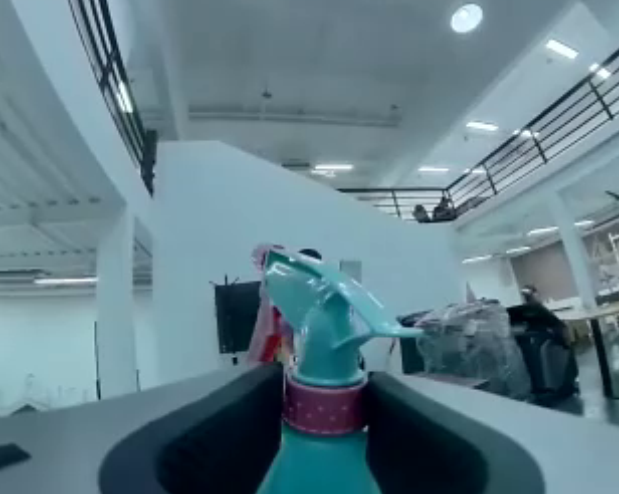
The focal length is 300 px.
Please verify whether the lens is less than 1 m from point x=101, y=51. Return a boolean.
False

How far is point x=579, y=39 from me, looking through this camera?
346.3 cm

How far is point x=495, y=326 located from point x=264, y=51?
482.3 cm

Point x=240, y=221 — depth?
323.3 cm

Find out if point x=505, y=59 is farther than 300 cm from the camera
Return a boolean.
True

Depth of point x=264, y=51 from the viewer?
425.6 cm

